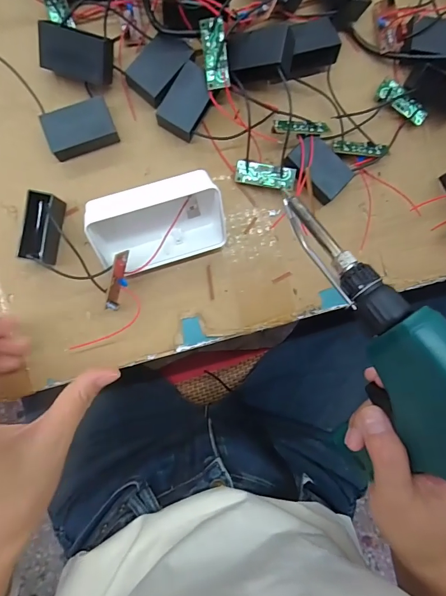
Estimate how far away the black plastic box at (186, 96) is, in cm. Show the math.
Opposite edges: (203, 70), (166, 130)
True size ≈ 5.4 cm
Apparent size = √((203 - 166)² + (130 - 70)²) = 70 px
Focal length ≈ 380 px
Depth = focal length · true size / apparent size = 380 · 5.4 / 70 = 29.3 cm
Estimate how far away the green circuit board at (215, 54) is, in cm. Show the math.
Opposite edges: (210, 17), (219, 89)
True size ≈ 5.2 cm
Apparent size = √((219 - 210)² + (89 - 17)²) = 73 px
Depth = focal length · true size / apparent size = 380 · 5.2 / 73 = 27.1 cm
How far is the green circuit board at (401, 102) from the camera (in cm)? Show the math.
Opposite edges: (378, 86), (426, 117)
True size ≈ 4.6 cm
Apparent size = √((426 - 378)² + (117 - 86)²) = 57 px
Depth = focal length · true size / apparent size = 380 · 4.6 / 57 = 30.7 cm
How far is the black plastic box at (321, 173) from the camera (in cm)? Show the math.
Opposite edges: (297, 145), (341, 191)
True size ≈ 5.0 cm
Apparent size = √((341 - 297)² + (191 - 145)²) = 64 px
Depth = focal length · true size / apparent size = 380 · 5.0 / 64 = 29.7 cm
